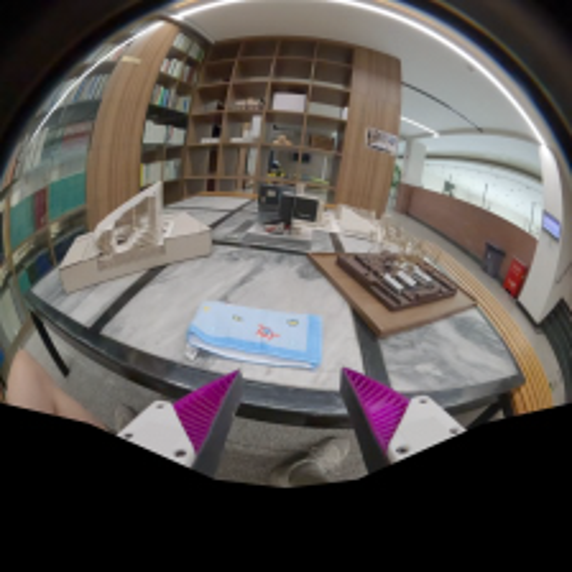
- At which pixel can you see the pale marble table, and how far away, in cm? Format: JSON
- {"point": [154, 320], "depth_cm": 41.4}
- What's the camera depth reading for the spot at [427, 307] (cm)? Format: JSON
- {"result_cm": 58.1}
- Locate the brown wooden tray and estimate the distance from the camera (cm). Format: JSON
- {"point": [404, 282], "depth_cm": 61.2}
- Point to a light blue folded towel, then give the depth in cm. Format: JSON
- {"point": [256, 333], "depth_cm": 40.6}
